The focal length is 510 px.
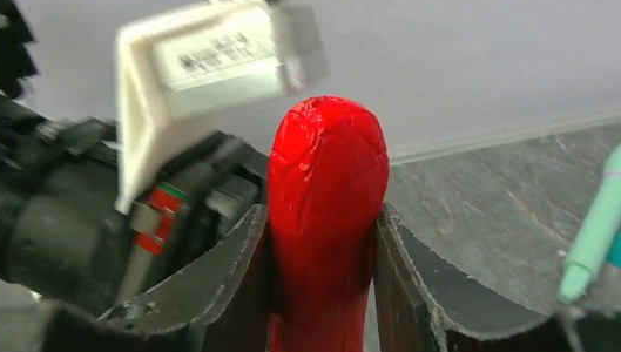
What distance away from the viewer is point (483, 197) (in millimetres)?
596

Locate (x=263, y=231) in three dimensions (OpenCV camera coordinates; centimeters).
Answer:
(-1.1, 1.3, 12.1)

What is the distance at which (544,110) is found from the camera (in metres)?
0.736

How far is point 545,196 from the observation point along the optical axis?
586 millimetres

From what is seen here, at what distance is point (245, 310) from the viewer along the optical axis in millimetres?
98

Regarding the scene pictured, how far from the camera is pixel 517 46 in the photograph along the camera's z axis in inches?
25.77

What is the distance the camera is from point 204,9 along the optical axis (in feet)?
0.455

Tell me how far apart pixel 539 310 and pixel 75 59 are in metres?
0.567

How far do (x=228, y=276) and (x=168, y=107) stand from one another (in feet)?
0.232

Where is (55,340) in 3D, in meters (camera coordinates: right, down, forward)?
(-0.019, 0.012, 0.038)

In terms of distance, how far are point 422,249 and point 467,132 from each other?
2.194 ft

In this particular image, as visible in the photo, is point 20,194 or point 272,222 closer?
point 272,222

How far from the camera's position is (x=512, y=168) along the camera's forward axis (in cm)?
62.5

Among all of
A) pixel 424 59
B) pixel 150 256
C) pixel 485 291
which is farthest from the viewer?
pixel 424 59

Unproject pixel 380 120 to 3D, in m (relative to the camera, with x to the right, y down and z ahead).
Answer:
(0.099, -0.078, 0.705)

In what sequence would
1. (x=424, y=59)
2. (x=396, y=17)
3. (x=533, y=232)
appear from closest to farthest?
(x=533, y=232)
(x=396, y=17)
(x=424, y=59)

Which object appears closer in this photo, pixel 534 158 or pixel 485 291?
pixel 485 291

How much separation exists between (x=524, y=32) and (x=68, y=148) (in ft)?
2.009

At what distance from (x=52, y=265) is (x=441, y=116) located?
2.043 feet

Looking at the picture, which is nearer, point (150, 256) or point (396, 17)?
point (150, 256)

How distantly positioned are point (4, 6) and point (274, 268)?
171 millimetres

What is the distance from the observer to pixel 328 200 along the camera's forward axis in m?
0.118

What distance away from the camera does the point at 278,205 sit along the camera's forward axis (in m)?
0.121
